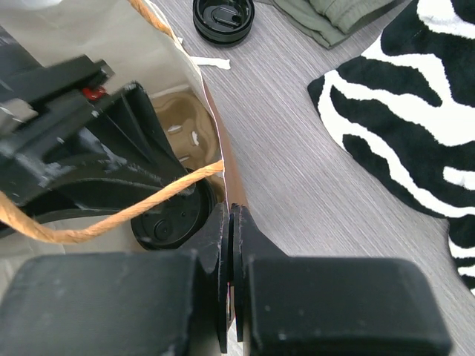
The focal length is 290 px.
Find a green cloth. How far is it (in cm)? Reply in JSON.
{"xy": [329, 21], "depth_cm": 44.2}
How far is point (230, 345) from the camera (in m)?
0.367
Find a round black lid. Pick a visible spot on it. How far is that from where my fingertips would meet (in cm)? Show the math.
Where the fingertips would meet: at (233, 212), depth ≈ 14.9 cm
Round black lid: at (223, 21), depth ≈ 42.9 cm
Forward = object depth − fingertip depth = 42.9 − 14.9 = 28.0 cm
Right of the fingertips ≈ -1.9 cm
Down from the fingertips ≈ -25.0 cm
Distance = √(forward² + right² + down²) = √(28.0² + (-1.9)² + (-25.0)²) = 37.6 cm
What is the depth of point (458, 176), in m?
0.331
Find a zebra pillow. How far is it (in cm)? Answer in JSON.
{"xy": [396, 105], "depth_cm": 35.8}
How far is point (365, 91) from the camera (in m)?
0.388
